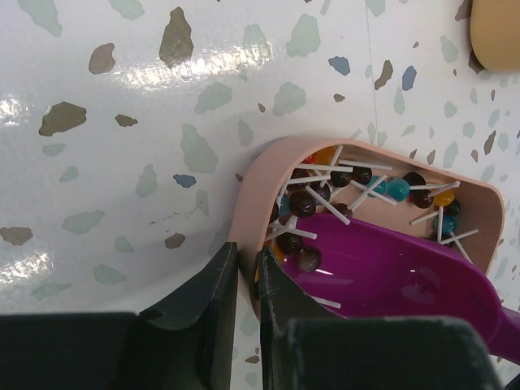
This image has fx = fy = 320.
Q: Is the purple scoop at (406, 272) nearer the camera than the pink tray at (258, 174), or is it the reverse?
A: the pink tray
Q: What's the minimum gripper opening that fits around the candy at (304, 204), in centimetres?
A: approx. 1.5 centimetres
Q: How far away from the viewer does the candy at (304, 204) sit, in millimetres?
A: approx. 173 millimetres
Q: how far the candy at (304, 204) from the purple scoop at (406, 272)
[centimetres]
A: approx. 7.9 centimetres
